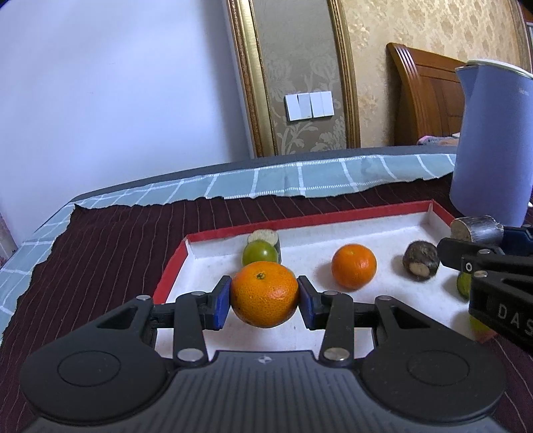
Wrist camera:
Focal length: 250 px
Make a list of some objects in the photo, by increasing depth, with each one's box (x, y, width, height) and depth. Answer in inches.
green fruit: [456, 272, 16, 28], 6.7 in
green fruit: [242, 240, 36, 26], 8.4 in
white tray: [154, 201, 320, 157], 11.3 in
white light switch: [298, 93, 14, 26], 29.9 in
white light switch: [310, 92, 14, 26], 30.3 in
white light switch: [285, 94, 17, 27], 30.5 in
white light switch: [320, 91, 14, 25], 31.2 in
wooden chair: [387, 43, 78, 102], 31.5 in

